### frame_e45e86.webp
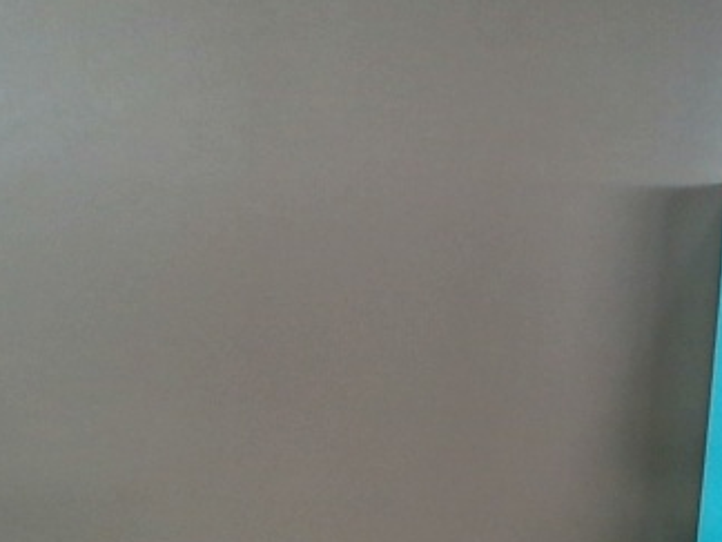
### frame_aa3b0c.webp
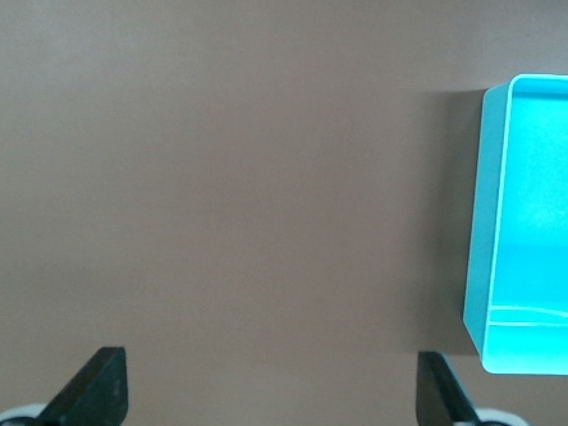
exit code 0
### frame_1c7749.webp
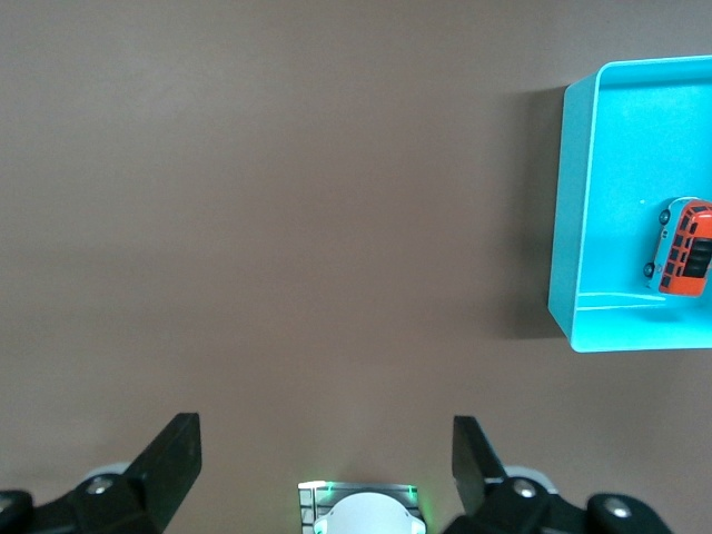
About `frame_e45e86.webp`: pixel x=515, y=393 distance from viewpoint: 60.1 centimeters
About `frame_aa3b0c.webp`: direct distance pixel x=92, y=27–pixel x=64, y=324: 37.3 centimeters
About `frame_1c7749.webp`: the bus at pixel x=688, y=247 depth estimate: 52.6 centimeters
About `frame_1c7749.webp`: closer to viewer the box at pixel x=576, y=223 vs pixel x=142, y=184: the box at pixel x=576, y=223
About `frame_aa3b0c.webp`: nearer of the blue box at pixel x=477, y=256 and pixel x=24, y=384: the blue box at pixel x=477, y=256
